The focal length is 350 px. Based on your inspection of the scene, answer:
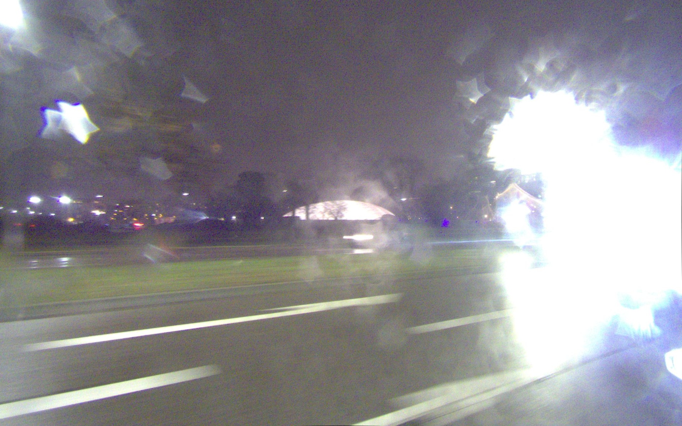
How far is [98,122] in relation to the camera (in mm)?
18865

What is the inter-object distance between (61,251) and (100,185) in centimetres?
499

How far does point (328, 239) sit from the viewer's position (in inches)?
1093

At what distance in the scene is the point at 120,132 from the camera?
1956 cm

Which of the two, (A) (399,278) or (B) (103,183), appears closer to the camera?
(A) (399,278)

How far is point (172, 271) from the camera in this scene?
7733mm

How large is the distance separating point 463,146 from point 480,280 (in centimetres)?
2827

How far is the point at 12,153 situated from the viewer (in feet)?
54.2

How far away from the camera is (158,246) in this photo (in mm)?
18263

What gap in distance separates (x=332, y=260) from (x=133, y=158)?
14.8 metres

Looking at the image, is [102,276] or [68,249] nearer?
[102,276]

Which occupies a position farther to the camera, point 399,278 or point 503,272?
point 503,272

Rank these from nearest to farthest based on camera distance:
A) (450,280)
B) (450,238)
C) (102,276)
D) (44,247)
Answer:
(102,276) → (450,280) → (44,247) → (450,238)

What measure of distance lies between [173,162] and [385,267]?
15.2 metres

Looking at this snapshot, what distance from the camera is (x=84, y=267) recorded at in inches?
327

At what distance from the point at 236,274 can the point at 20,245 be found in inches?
741

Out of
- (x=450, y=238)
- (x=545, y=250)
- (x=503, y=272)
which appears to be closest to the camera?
(x=503, y=272)

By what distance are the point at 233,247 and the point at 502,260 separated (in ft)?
47.6

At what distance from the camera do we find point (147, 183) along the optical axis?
63.0 ft

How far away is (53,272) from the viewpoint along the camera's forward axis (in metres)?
7.56

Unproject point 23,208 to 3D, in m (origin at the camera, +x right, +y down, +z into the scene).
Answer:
(-61.28, -1.26, 67.02)

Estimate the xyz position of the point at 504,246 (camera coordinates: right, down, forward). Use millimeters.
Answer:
(7218, 1350, 15722)

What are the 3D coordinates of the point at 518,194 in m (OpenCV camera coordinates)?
(17.54, -2.02, 34.99)
